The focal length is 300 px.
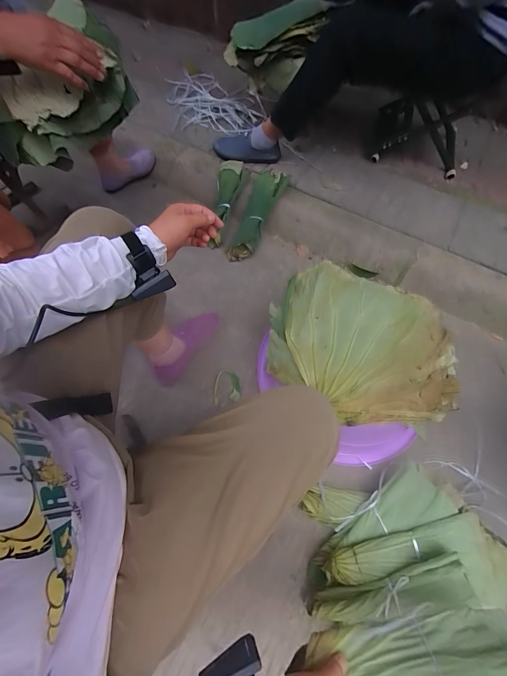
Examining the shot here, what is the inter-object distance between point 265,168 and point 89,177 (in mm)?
730

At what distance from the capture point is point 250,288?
1022 mm

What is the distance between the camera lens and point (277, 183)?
109.4 centimetres

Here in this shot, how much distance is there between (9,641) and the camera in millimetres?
182

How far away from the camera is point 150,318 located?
64.9 cm

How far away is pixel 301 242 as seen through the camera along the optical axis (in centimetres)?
113.6

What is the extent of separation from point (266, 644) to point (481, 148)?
1794 millimetres

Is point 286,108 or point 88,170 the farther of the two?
point 88,170

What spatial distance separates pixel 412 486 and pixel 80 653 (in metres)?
0.645

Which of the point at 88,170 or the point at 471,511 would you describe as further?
the point at 88,170

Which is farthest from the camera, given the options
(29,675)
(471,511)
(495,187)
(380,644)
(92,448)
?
(495,187)

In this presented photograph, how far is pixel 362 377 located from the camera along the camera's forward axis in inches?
25.32

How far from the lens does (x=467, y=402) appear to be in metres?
0.881

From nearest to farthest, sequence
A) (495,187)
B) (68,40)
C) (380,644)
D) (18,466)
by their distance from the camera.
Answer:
(18,466)
(380,644)
(68,40)
(495,187)

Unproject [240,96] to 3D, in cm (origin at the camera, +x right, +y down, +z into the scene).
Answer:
(-6.5, -119.8, 142.5)

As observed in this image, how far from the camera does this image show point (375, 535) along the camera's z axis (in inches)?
25.83

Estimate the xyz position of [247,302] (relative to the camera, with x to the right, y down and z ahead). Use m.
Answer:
(-0.019, -0.125, 1.001)

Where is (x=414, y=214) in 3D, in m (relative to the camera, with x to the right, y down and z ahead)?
(0.623, -0.481, 1.124)

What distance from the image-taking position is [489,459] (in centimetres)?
81.2

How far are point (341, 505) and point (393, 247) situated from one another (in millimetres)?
808

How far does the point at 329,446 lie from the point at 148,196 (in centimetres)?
127.6

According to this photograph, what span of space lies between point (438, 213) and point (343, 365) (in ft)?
2.852

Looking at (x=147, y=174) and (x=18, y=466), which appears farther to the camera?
(x=147, y=174)
